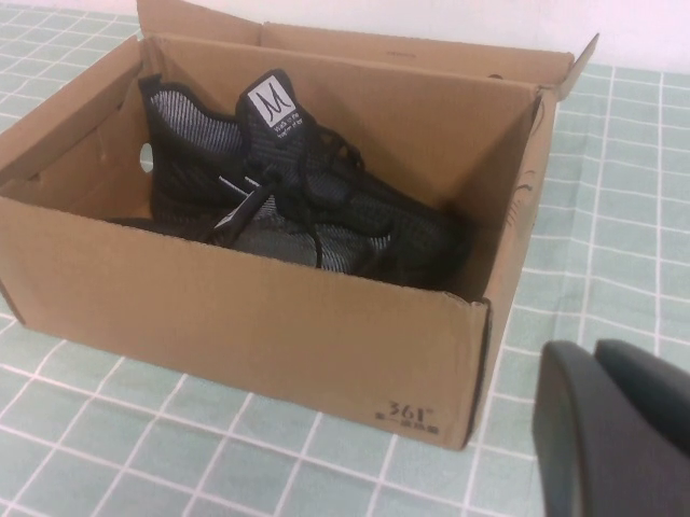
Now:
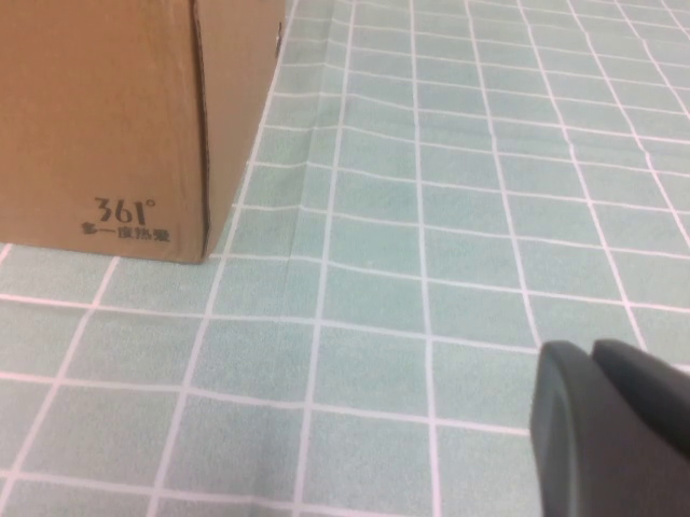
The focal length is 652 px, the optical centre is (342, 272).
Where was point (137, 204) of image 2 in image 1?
[419, 409]
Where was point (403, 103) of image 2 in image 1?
[646, 288]
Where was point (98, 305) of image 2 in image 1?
[383, 480]
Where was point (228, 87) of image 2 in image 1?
[498, 327]
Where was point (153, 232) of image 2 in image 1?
[427, 426]
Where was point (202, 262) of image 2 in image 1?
[461, 450]
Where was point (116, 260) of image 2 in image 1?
[395, 437]
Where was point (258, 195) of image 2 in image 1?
[506, 383]
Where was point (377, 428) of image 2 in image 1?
out of view
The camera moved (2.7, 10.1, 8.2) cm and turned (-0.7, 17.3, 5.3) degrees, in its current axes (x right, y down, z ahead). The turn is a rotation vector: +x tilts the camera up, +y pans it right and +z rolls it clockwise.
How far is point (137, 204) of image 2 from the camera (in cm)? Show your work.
Match in image 1: (419, 409)
Lens distortion: small
With the camera's turn undone = (419, 409) rotated by (0.7, -17.3, -5.3) degrees = (233, 403)
Shift in y = 403 - 204 = 199 px
Pixels from centre = 403 - 272 = 131 px
Depth = (focal length * move down - pixels from centre * move ahead) / shift = (652 * 10.1 - 131 * 8.2) / 199 = (6585.2 - 1074.2) / 199 = 5511 / 199 = 27.7 cm
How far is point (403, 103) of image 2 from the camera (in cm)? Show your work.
Match in image 1: (646, 288)
Lens distortion: small
With the camera's turn undone = (646, 288) rotated by (0.7, -17.3, -5.3) degrees = (430, 262)
Shift in y = 262 - 103 = 159 px
Pixels from centre = 262 - 272 = -10 px
Depth = (focal length * move down - pixels from centre * move ahead) / shift = (652 * 10.1 - (-10) * 8.2) / 159 = (6585.2 - (-82)) / 159 = 6667.2 / 159 = 41.9 cm
